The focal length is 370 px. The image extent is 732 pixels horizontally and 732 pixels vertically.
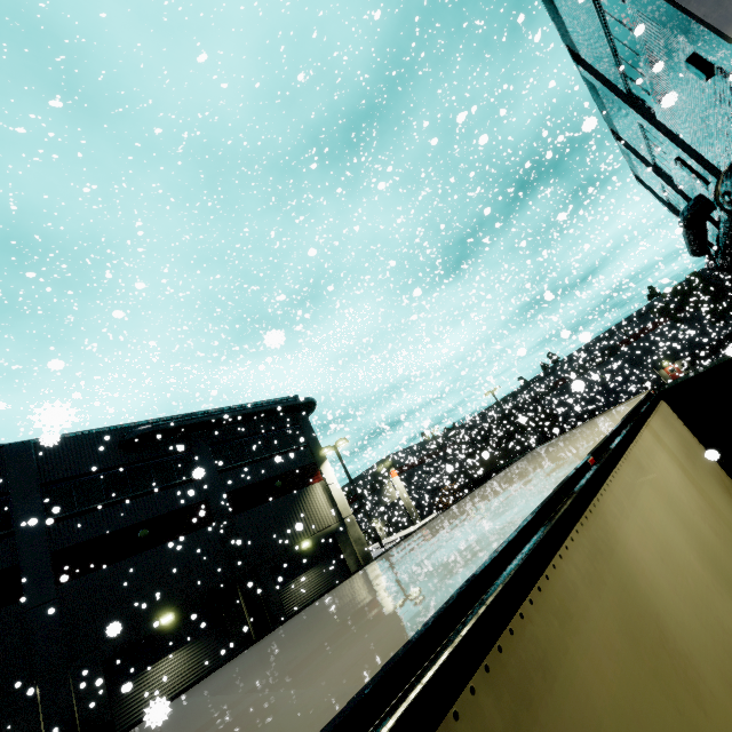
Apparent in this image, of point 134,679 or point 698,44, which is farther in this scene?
point 134,679

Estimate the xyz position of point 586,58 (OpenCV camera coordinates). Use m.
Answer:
(8.20, -11.44, 13.63)

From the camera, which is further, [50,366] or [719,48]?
[719,48]

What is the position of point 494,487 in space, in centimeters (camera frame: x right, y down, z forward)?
(177, 168, 504)

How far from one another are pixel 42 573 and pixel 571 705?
853 inches

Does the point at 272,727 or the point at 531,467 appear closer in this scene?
the point at 272,727

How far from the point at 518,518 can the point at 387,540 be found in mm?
58322

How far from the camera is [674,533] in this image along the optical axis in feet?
10.9

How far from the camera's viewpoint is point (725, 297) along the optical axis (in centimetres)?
4638

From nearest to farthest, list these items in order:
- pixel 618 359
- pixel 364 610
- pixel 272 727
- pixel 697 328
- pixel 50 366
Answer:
pixel 272 727 < pixel 364 610 < pixel 50 366 < pixel 697 328 < pixel 618 359

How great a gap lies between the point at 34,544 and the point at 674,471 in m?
22.5

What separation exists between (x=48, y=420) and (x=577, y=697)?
9.27ft

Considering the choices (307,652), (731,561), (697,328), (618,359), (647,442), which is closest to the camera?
(307,652)

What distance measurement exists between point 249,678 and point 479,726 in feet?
4.99

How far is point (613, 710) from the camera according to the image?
5.55 ft

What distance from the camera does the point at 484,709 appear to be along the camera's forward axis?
4.39 ft

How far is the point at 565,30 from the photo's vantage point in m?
12.6

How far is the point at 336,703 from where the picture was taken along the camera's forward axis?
1.23m

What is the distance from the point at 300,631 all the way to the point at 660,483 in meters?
3.88

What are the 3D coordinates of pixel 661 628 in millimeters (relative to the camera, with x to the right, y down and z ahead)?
(1870, 1660, 2314)

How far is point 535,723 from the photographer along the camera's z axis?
56.1 inches

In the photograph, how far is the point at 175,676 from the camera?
16.6 m

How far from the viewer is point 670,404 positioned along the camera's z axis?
10.2 metres
